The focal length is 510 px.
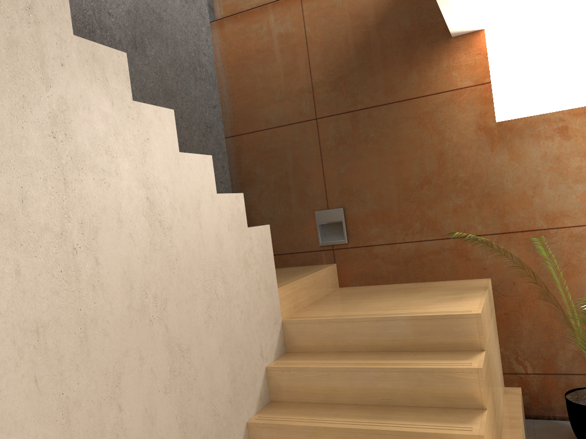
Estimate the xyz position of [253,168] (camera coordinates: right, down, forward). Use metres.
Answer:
(-0.31, -0.40, 3.97)

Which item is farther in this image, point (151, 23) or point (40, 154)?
point (151, 23)

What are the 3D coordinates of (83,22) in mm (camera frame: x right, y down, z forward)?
(-1160, -1093, 2814)

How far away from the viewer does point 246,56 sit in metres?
3.94

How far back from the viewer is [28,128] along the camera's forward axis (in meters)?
1.48

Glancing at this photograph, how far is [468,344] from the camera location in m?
2.43

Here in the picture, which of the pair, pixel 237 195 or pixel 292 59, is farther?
pixel 292 59

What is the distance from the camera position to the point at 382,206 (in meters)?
3.58

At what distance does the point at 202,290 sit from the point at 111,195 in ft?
2.03

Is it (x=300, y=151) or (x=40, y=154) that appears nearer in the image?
(x=40, y=154)

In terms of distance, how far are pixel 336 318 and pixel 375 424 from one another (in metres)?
0.65

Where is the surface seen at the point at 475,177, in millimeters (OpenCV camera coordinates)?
(1195, -275, 3318)

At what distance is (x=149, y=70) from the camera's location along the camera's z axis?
329 cm

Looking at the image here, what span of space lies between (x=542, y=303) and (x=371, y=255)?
1.14 m

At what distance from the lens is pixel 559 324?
10.4 ft

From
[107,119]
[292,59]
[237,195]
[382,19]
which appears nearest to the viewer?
[107,119]

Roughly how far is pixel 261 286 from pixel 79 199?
123 centimetres

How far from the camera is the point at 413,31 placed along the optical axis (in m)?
3.42

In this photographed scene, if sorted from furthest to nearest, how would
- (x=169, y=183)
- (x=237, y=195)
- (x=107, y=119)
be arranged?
(x=237, y=195) > (x=169, y=183) > (x=107, y=119)

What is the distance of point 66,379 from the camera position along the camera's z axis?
4.92 ft

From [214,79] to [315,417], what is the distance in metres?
2.73

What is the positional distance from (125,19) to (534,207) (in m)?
2.80

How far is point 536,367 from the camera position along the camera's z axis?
10.6 ft
